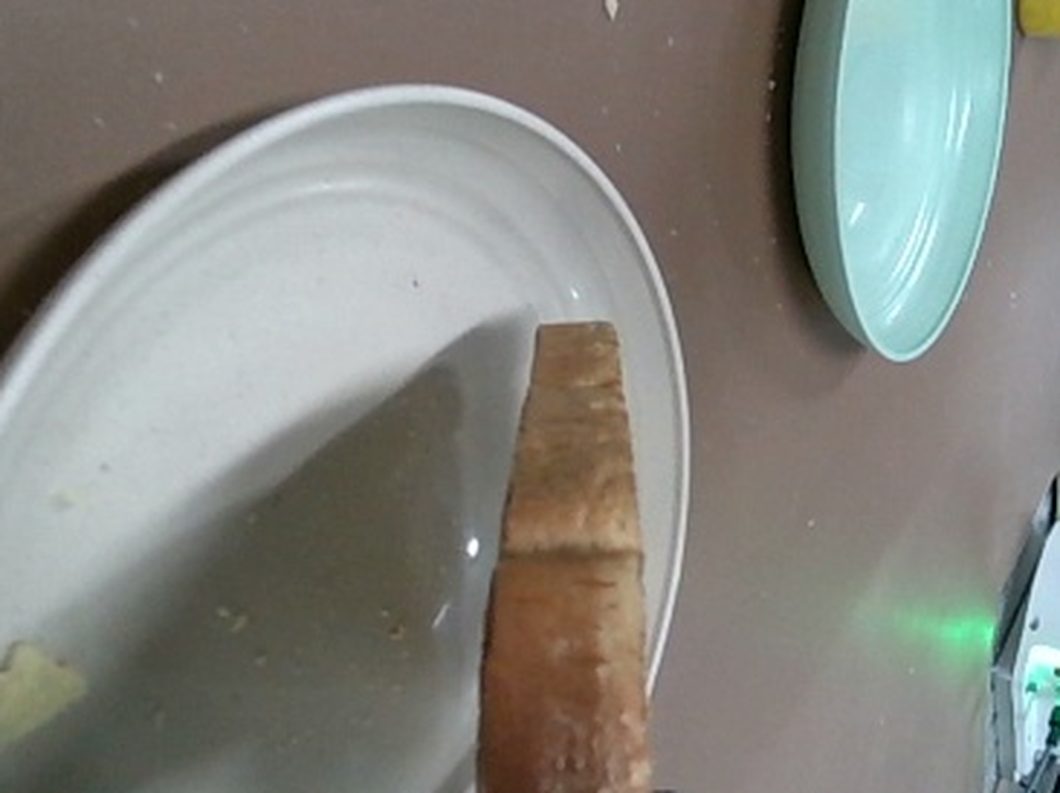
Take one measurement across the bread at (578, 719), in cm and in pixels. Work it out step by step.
True span ≈ 1.8 cm
Edge pixels: (482, 719), (644, 719)
Span in the image = 644 - 482 = 162 px
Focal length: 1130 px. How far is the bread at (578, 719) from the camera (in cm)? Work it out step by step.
Depth = focal length × true span / span in the image = 1130 × 1.8 / 162 = 12.6 cm
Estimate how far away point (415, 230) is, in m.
0.233
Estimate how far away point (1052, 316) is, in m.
0.875
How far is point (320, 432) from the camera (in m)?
0.216
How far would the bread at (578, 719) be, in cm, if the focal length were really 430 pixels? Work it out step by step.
Depth = focal length × true span / span in the image = 430 × 1.8 / 162 = 4.8 cm
